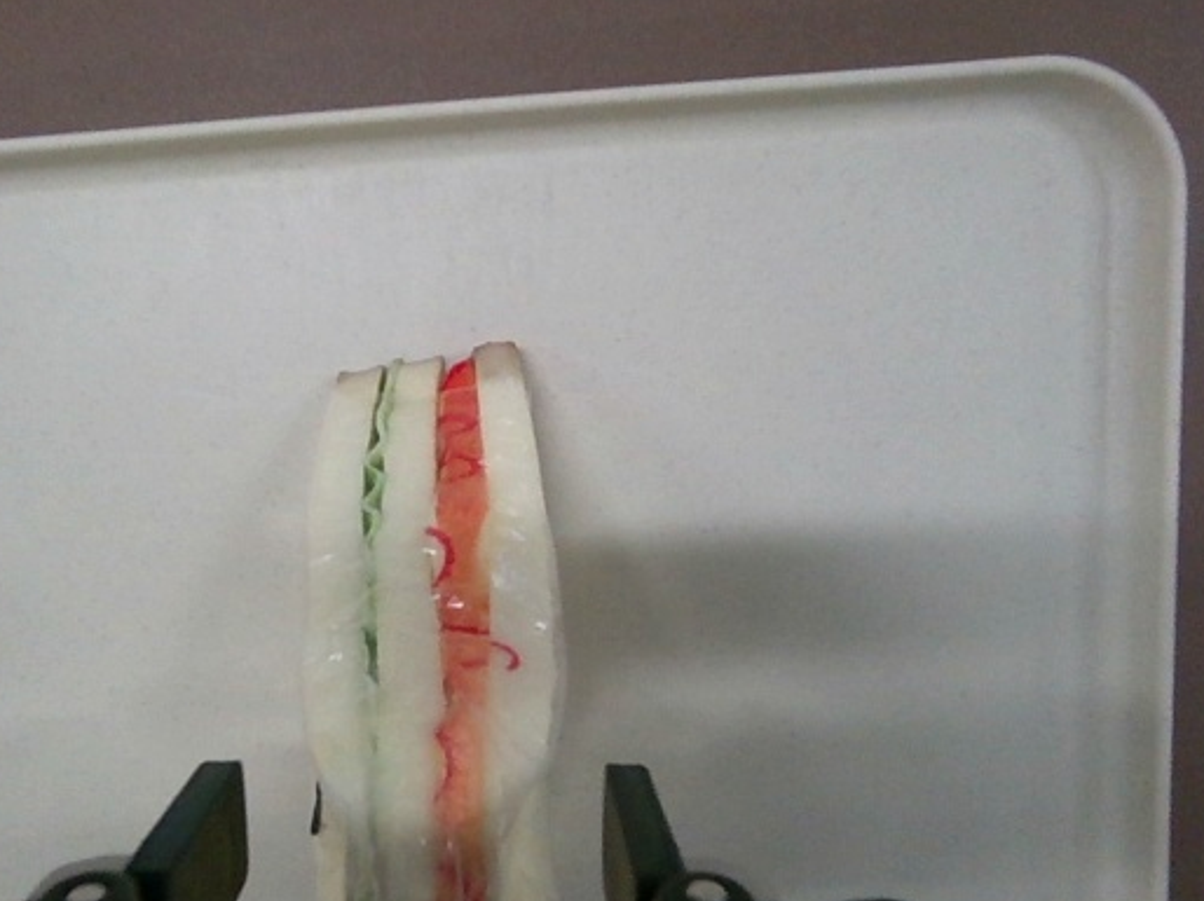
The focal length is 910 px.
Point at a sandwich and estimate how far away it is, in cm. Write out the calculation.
Position in the image: (432, 637)
Endpoints: (308, 699), (563, 699)
Apparent span = 563 - 308 = 255 px
Actual span ~ 4.7 cm
Depth = focal length * actual span / apparent span = 910 * 4.7 / 255 = 16.8 cm
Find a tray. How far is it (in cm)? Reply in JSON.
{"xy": [865, 401], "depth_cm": 22.7}
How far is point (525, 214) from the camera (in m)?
0.22
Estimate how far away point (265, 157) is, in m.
0.23
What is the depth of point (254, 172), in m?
0.23
